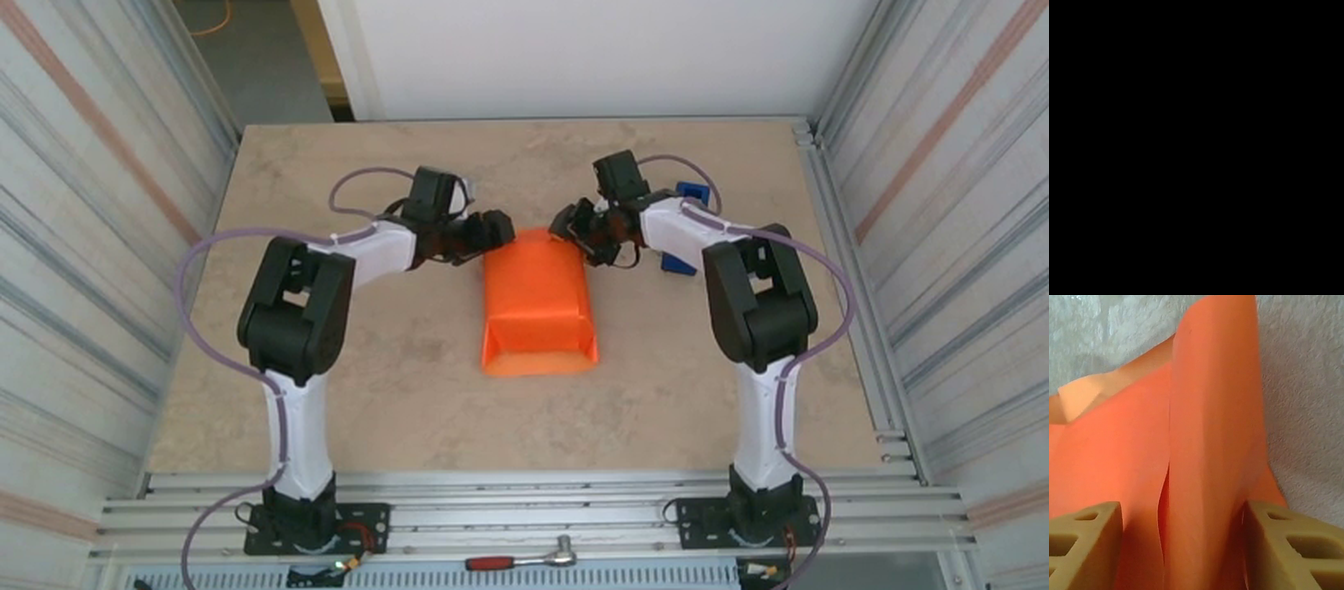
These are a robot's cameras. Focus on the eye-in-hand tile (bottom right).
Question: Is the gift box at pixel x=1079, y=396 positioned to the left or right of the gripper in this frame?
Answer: left

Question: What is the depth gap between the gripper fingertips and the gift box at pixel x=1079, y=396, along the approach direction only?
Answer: around 86 mm

